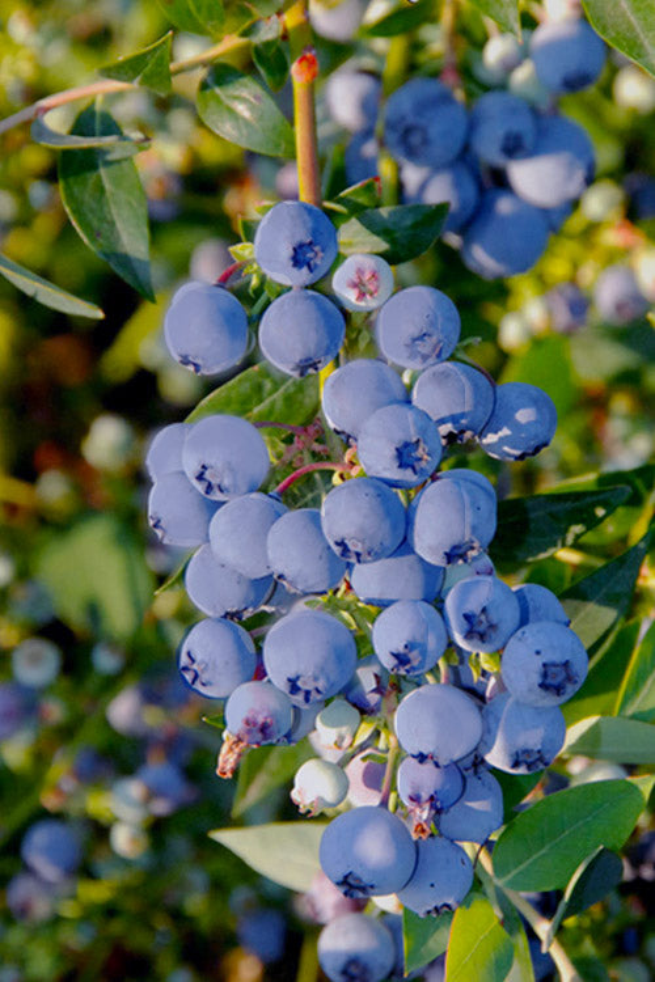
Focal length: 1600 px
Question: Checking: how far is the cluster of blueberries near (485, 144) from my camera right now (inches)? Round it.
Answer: 14 inches

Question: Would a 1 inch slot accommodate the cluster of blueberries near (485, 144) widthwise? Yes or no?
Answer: No

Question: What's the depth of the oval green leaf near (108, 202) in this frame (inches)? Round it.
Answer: 12 inches

